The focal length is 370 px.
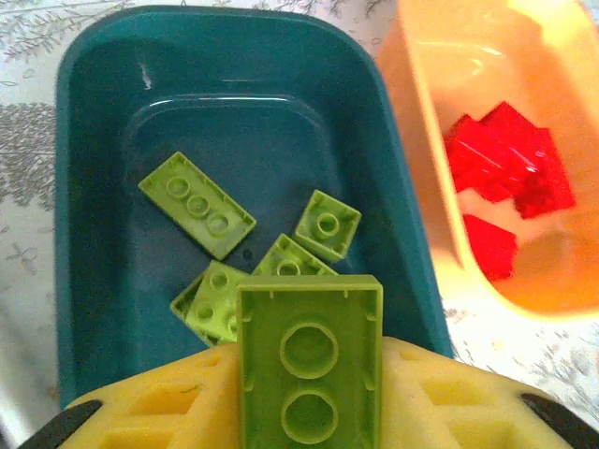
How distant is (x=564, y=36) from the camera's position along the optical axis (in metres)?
0.281

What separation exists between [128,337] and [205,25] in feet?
0.559

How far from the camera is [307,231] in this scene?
0.217 metres

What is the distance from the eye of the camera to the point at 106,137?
0.198m

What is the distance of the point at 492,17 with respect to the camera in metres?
0.292

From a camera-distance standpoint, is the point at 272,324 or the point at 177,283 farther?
the point at 177,283

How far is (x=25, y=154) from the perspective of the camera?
211 mm

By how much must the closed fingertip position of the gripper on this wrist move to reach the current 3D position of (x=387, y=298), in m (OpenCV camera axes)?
(0.047, 0.008, 0.117)

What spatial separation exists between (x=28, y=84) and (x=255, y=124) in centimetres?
14.0

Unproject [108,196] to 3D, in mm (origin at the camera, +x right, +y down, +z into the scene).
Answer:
(-104, -15, 194)

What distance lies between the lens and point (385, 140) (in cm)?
20.2

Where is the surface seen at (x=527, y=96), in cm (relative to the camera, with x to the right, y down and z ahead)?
(19.4, -11.1, 31.1)

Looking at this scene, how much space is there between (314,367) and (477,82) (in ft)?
1.019

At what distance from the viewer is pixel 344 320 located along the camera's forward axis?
0.082 meters

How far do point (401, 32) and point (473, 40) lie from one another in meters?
0.121

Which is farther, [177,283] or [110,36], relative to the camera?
[177,283]

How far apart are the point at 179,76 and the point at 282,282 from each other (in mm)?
186

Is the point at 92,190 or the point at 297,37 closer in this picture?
the point at 92,190

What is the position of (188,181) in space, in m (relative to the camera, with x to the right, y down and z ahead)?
(-0.067, -0.026, 0.214)

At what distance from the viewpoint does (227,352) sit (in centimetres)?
8.3

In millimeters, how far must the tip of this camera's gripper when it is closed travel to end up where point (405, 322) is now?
117

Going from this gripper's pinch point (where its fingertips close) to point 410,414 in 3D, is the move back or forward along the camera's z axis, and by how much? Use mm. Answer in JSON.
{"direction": "back", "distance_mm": 34}

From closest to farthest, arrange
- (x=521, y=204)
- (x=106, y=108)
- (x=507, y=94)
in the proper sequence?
(x=106, y=108), (x=521, y=204), (x=507, y=94)

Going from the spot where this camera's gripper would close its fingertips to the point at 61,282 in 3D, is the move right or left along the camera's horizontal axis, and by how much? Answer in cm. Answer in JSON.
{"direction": "left", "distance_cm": 9.5}

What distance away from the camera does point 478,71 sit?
312 millimetres

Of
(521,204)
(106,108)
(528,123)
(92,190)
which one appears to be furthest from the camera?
(521,204)

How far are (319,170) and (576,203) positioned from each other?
0.205m
